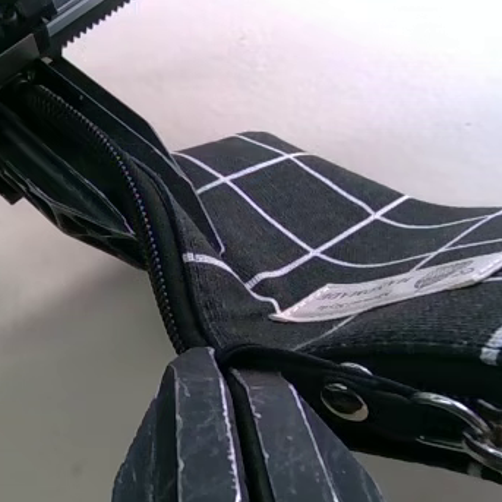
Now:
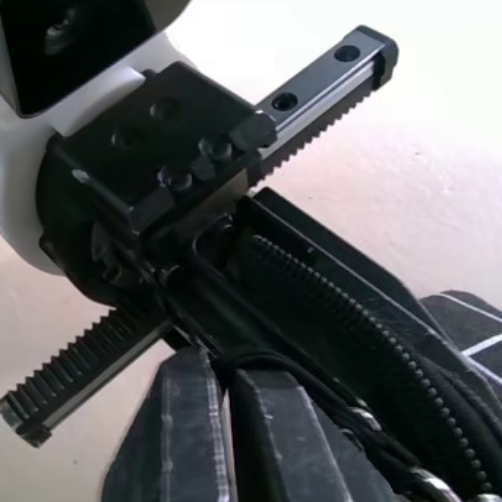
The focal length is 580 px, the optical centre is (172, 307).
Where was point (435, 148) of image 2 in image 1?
[257, 34]
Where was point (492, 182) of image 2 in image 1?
[298, 59]
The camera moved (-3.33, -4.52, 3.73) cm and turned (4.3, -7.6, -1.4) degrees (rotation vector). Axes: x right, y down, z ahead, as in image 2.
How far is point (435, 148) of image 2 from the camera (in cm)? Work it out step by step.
In image 1: (257, 34)
Lens distortion: small
Without the rotation = (257, 34) rotated by (-4.3, 7.6, 1.4) degrees = (340, 82)
Parallax in x = 340 − 435 = -95 px
Pixels from centre = 340 − 172 = 168 px
Depth = (focal length × move right − pixels from centre × move ahead) ÷ parallax = (580 × (-3.33) − 168 × 3.73) ÷ (-95) = (-1931.4 − 626.64) ÷ (-95) = -2558.04 ÷ (-95) = 26.9 cm
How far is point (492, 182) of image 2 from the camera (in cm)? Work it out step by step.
In image 1: (298, 59)
Lens distortion: small
Without the rotation = (298, 59) rotated by (-4.3, 7.6, 1.4) degrees = (382, 105)
Parallax in x = 382 − 492 = -110 px
Pixels from centre = 382 − 172 = 210 px
Depth = (focal length × move right − pixels from centre × move ahead) ÷ parallax = (580 × (-3.33) − 210 × 3.73) ÷ (-110) = (-1931.4 − 783.3) ÷ (-110) = -2714.7 ÷ (-110) = 24.7 cm
